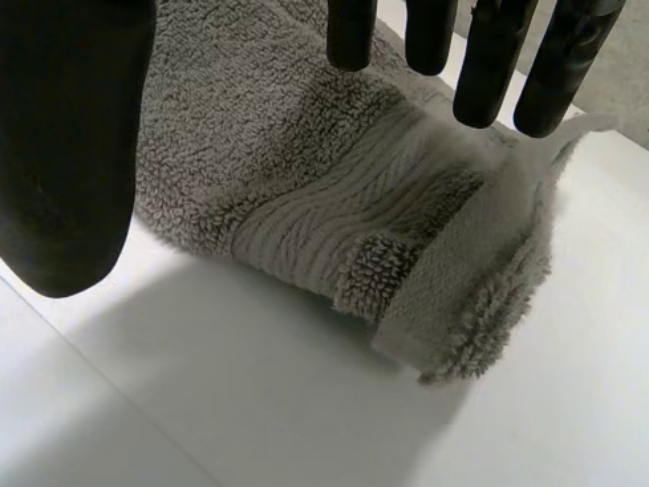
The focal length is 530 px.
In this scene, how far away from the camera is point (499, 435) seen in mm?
232

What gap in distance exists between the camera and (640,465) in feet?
0.821

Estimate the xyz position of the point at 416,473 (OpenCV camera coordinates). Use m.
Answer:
(0.036, 0.089, 0.205)

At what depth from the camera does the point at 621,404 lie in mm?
274

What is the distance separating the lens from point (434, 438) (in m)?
0.217

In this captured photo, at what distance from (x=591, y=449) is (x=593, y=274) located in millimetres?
128

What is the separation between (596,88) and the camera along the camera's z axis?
52.2 centimetres

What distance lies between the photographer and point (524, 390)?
25.7 centimetres

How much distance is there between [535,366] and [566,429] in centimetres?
3.3

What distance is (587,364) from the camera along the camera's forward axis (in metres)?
0.284

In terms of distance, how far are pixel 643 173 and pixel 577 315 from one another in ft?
0.790

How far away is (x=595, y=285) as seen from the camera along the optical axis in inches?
12.99

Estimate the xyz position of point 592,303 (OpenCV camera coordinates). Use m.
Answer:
(0.165, 0.037, 0.318)

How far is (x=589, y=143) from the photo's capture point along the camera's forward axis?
0.472 m

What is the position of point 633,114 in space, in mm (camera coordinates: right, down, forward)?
(312, -130, 514)

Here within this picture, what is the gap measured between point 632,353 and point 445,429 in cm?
15.2

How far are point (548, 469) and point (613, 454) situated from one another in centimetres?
4.4
